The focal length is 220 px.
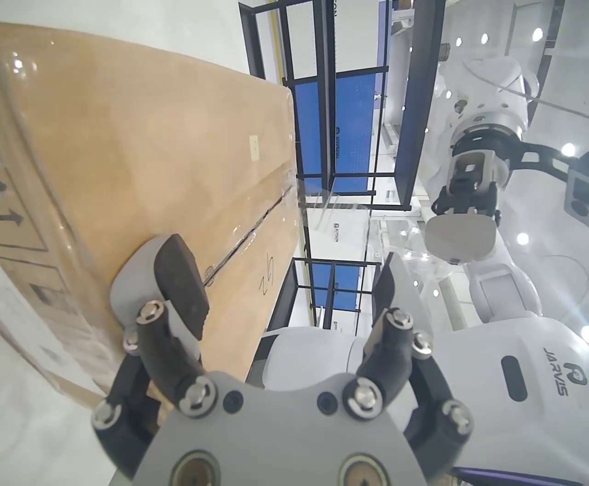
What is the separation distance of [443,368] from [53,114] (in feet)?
1.777

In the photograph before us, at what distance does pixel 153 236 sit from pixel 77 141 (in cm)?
4.5

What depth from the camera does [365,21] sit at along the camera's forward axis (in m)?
1.984

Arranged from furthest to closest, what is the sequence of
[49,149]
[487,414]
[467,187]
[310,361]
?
1. [310,361]
2. [487,414]
3. [467,187]
4. [49,149]

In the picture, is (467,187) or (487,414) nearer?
(467,187)

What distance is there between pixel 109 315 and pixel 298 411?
0.252ft

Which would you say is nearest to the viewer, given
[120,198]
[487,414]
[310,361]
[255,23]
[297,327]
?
[120,198]

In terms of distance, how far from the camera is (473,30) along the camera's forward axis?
3.773 m

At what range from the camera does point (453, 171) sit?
218 mm

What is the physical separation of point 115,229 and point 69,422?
0.239 m

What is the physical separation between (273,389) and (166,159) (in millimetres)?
520

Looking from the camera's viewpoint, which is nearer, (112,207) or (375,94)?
(112,207)

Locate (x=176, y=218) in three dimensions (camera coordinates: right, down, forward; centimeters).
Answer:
(-5.4, -1.4, 11.3)

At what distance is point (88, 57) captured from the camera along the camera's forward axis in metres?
0.070

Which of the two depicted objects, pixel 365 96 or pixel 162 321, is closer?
pixel 162 321

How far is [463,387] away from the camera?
13.06 inches

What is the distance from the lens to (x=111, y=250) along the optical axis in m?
0.080

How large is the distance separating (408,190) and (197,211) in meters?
0.987

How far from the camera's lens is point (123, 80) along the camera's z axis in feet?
0.271

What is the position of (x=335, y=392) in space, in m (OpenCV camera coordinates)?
(0.014, 0.037, 0.056)

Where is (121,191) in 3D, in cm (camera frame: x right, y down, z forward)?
(-6.2, -2.2, 8.3)

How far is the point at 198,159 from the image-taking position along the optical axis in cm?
12.7

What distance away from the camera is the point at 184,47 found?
304mm
